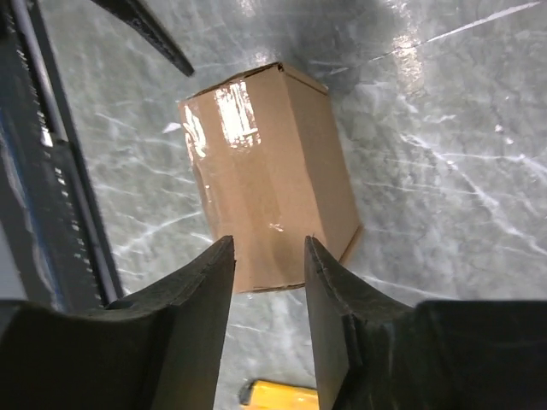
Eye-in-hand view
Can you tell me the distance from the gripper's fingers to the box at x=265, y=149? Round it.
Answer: 5 cm
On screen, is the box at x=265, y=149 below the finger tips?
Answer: no
